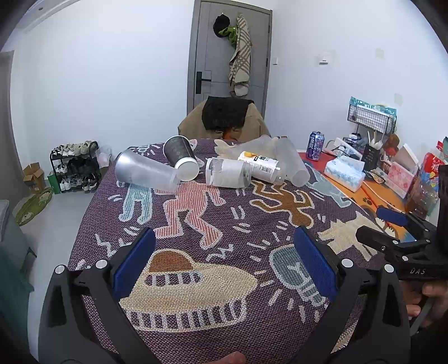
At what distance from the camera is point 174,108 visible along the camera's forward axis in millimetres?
1623

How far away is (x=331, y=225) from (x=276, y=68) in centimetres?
178.2

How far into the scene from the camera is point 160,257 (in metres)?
0.239

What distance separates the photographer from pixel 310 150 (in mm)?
645

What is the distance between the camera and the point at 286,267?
23.6cm

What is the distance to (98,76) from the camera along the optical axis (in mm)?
1156

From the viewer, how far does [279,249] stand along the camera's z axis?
270mm

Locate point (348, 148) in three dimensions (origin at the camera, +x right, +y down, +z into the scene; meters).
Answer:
(0.640, -0.159, 0.708)

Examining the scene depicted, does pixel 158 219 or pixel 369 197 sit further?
pixel 369 197

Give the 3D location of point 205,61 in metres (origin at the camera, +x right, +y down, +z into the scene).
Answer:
(-0.192, -1.204, 1.443)

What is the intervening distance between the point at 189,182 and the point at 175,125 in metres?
1.464

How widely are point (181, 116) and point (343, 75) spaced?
60.85 inches

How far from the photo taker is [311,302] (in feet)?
0.585

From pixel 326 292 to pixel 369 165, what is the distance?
855mm

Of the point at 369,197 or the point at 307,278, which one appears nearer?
the point at 307,278

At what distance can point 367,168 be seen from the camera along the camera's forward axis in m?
0.617

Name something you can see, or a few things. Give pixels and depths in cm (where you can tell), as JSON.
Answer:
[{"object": "black garment", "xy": [225, 117], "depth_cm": 105.2}, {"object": "patterned tablecloth", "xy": [212, 223], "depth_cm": 31.8}, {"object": "labelled bottle", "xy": [262, 166], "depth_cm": 43.4}, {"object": "tall frosted cup", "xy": [292, 165], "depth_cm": 46.3}, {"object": "dark grey cup", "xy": [180, 156], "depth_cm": 42.3}, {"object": "shoe rack", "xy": [73, 165]}]
